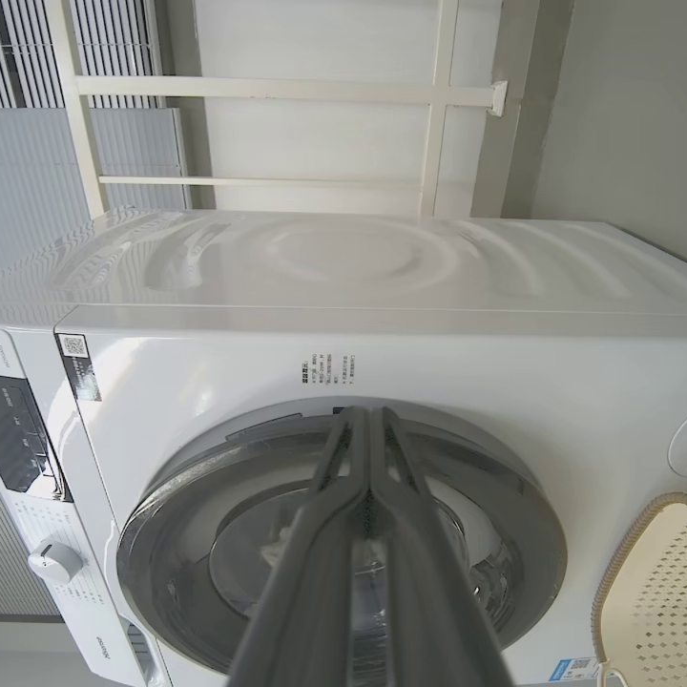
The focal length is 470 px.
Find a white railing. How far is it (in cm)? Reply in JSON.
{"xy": [433, 93], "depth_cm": 98.8}
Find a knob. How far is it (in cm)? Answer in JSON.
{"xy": [55, 561], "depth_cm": 49.1}
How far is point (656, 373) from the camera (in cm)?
40.1
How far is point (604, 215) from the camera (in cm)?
76.4
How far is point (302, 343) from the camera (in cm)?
37.9
